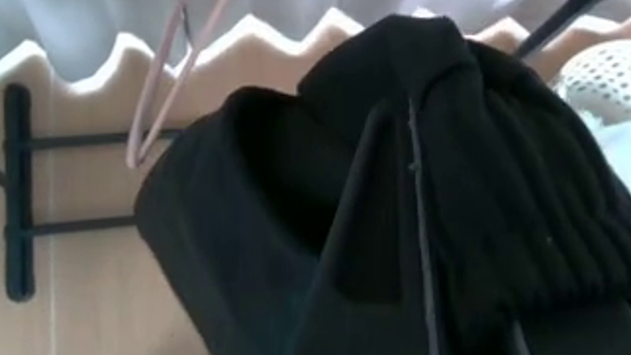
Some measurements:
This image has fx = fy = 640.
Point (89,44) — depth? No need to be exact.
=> 1.3 meters
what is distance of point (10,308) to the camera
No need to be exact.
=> 1.2 meters
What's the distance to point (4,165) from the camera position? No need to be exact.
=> 1.3 meters
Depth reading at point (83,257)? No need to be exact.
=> 1.3 meters
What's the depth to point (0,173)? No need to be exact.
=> 1.2 meters
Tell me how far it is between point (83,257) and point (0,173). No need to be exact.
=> 0.2 meters
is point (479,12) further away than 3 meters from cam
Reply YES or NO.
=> NO
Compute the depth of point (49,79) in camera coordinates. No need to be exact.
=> 1.3 meters
